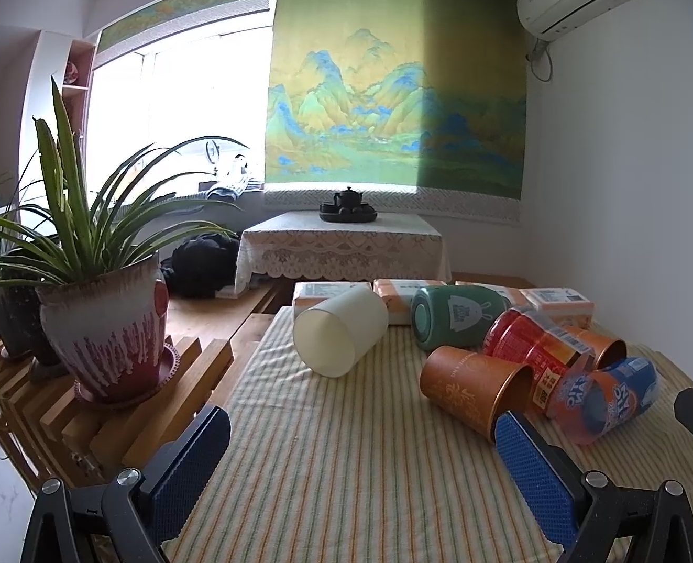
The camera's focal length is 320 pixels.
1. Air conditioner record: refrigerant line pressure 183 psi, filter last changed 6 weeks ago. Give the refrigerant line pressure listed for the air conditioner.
The listed refrigerant line pressure is 183 psi.
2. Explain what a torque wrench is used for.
A torque wrench is used to tighten a bolt or nut to a specific torque.
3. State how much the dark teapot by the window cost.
Can't tell from the photo.
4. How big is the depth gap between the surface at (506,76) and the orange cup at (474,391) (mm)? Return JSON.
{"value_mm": 1184}
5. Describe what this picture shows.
A gripper's two jaws reach over a striped cloth where several cups lie on their sides in front of some packs, with a spiky-leaved potted plant on the left and a landscape-painted blind hanging at the window behind.
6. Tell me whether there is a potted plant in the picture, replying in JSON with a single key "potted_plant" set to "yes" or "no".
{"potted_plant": "yes"}
